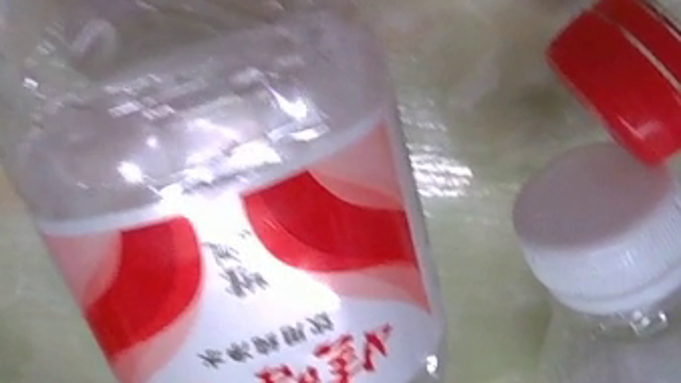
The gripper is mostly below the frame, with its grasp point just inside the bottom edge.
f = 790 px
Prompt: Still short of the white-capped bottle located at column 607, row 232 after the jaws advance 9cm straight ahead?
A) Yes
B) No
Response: B)

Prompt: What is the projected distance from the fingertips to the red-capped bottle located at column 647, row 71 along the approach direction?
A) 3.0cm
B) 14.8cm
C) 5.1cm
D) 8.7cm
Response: C)

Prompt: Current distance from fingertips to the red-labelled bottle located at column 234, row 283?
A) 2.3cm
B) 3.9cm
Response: A)

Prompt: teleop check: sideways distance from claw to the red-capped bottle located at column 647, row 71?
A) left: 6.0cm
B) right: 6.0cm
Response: B)

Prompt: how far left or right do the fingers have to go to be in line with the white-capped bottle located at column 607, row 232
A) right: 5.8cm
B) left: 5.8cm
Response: A)

